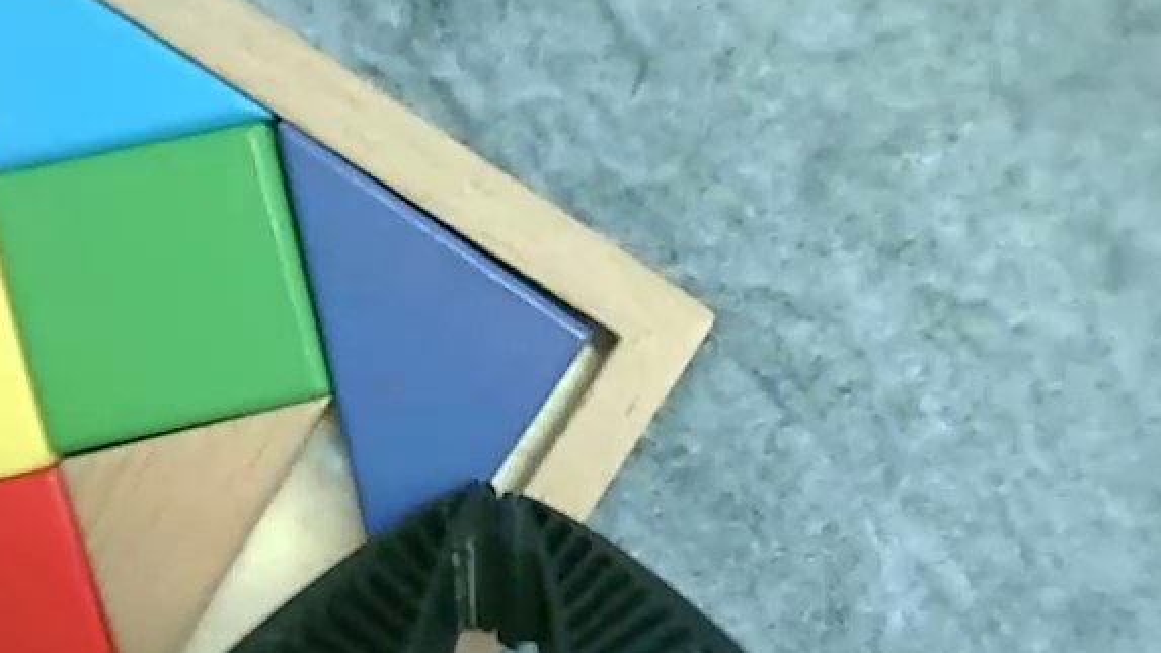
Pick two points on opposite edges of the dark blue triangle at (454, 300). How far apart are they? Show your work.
True size ≈ 2.7 cm
Opposite edges: (322, 330), (527, 284)
Size in pixels = √((527 − 322)² + (330 − 284)²) = 210 px
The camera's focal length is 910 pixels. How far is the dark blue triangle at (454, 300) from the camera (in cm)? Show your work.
Distance = focal length × true size / size in pixels = 910 × 2.7 / 210 = 11.7 cm
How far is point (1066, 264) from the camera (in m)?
0.13
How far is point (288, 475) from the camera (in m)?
0.12
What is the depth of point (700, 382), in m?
0.13
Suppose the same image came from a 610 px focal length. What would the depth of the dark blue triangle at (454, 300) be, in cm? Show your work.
Distance = focal length × true size / size in pixels = 610 × 2.7 / 210 = 7.8 cm
